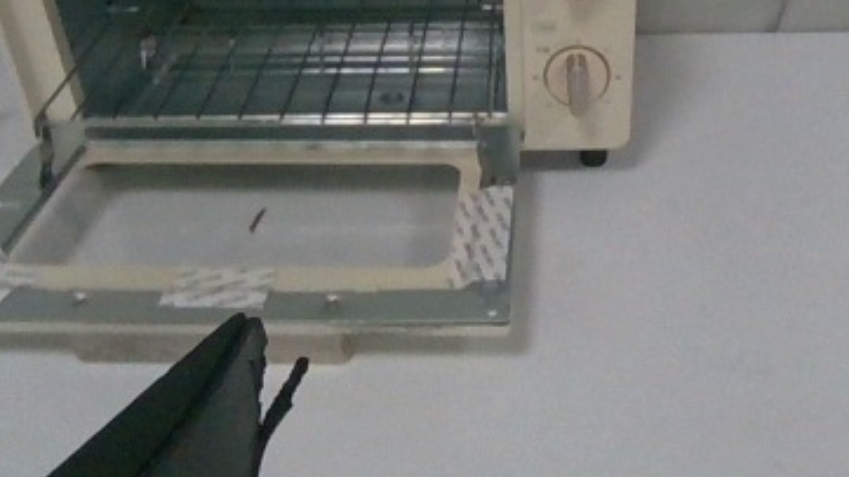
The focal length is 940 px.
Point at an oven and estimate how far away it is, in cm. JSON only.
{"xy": [297, 12], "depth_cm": 67.3}
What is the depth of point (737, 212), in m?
0.561
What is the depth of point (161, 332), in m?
0.410
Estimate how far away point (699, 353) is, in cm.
45.5
